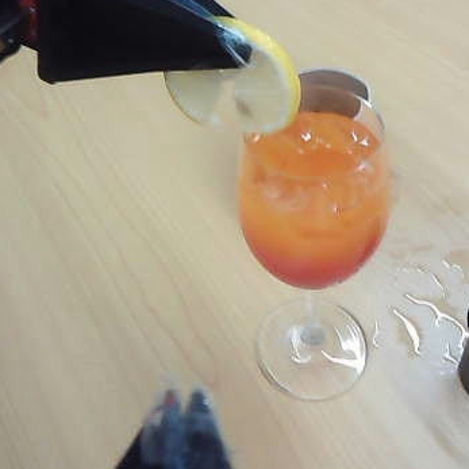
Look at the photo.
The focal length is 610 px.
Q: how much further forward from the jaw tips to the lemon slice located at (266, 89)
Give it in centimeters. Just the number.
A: 17.8
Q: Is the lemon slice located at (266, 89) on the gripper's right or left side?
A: right
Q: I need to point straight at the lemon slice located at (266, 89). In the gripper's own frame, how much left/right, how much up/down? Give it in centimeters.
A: right: 1.5 / down: 2.8
